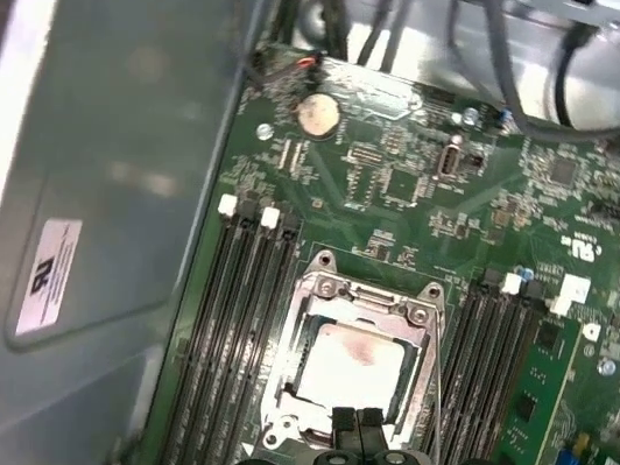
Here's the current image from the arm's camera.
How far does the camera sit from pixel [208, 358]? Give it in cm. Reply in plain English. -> The estimated depth of pixel [208, 358] from the camera is 22.6 cm.
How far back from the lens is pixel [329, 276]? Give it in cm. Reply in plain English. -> The distance from the camera to pixel [329, 276] is 22.3 cm.
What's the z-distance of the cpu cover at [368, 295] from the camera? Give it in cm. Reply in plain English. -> From the viewpoint of this photo, the cpu cover at [368, 295] is 22.0 cm away.
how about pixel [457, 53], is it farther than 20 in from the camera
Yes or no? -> no
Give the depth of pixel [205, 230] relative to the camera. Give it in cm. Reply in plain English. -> In this image, the depth of pixel [205, 230] is roughly 23.1 cm.
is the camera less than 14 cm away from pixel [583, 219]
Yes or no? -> no
